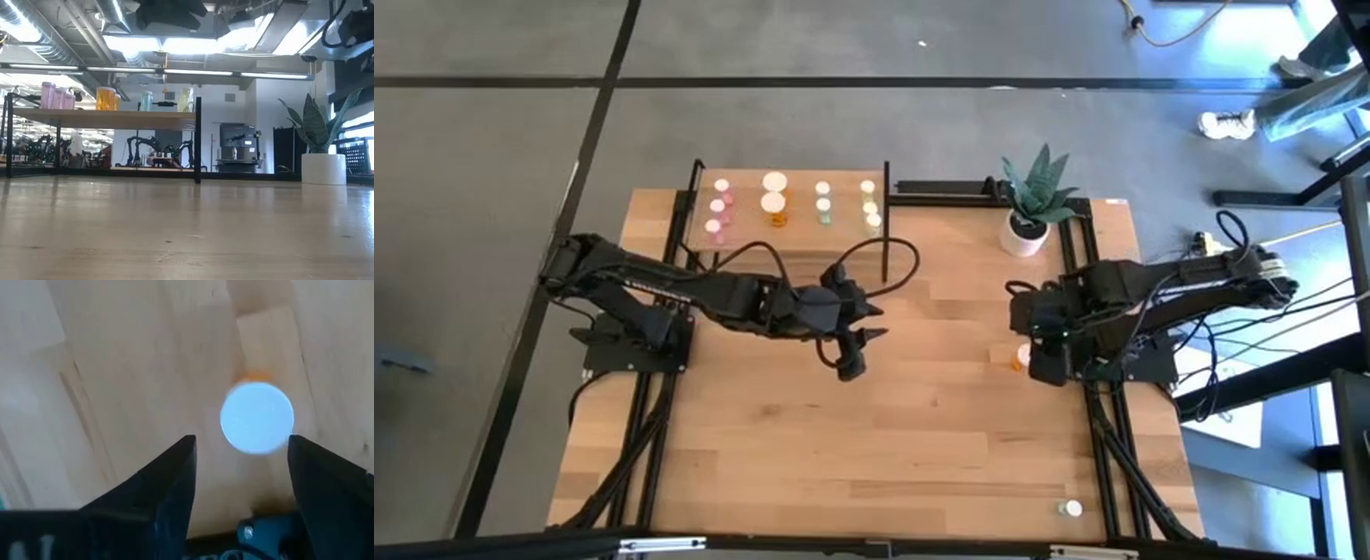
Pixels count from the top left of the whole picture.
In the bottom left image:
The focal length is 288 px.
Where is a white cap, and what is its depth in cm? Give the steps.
Pixel: (258, 418)
Edge pixels: (220, 417), (294, 417)
Apparent span = 294 - 220 = 74 px
Actual span ≈ 4.6 cm
Distance from the camera = focal length × actual span / apparent span = 288 × 4.6 / 74 = 17.9 cm
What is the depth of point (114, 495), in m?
0.061
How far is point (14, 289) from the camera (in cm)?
24.3
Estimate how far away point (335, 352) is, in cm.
23.3
